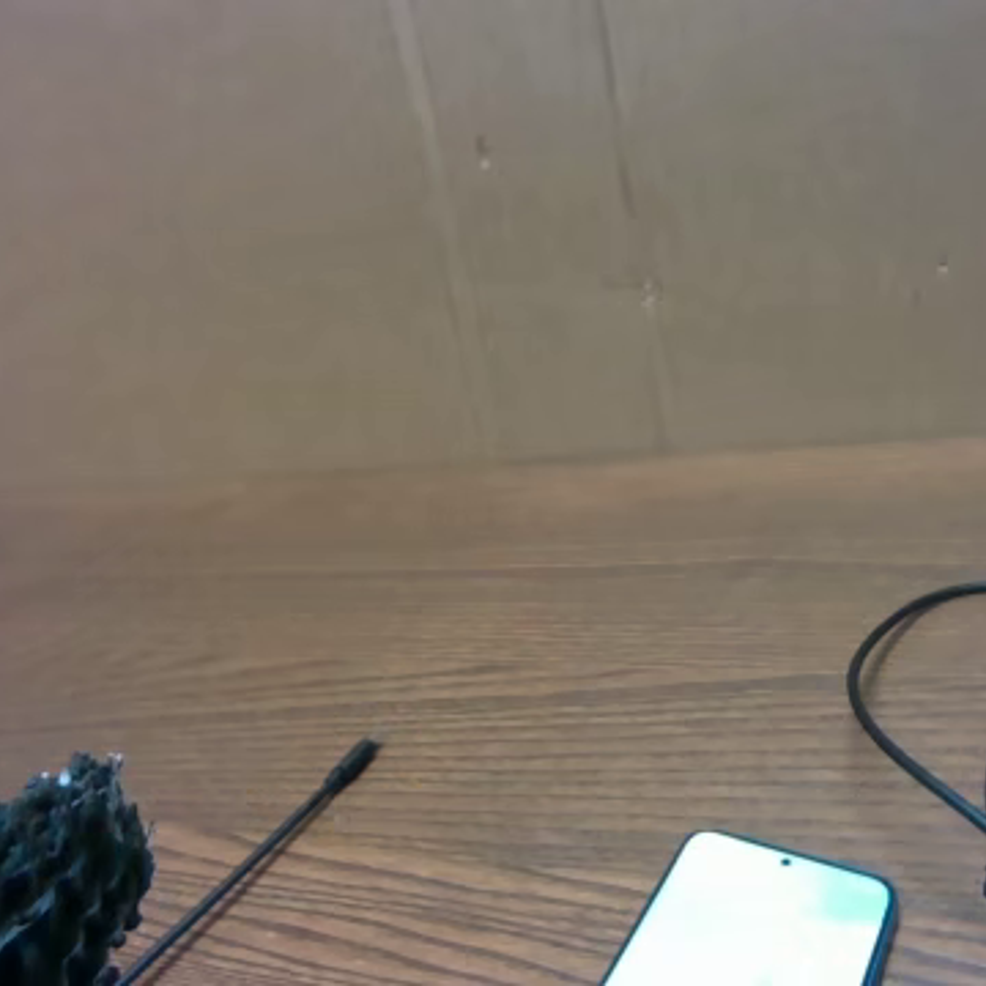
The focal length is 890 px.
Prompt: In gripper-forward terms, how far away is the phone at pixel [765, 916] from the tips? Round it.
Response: 13 cm.

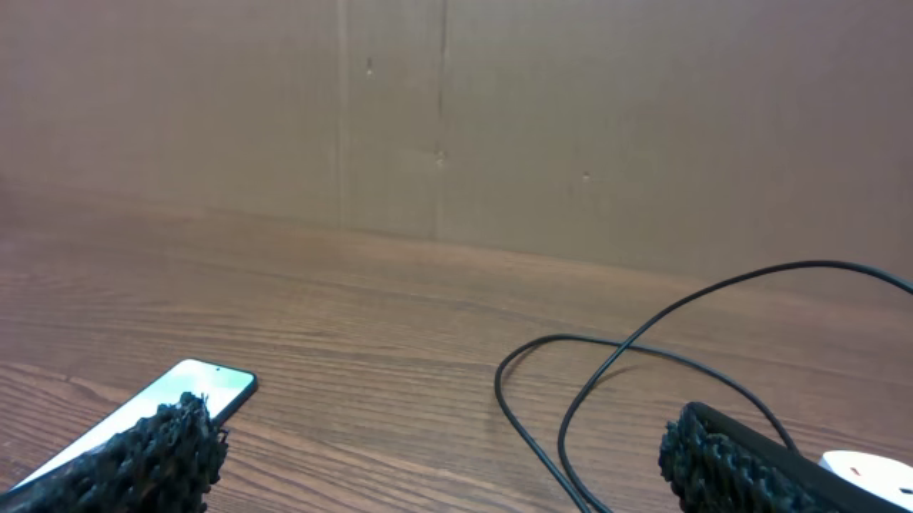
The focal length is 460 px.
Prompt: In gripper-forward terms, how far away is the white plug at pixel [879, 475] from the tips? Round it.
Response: 14 cm.

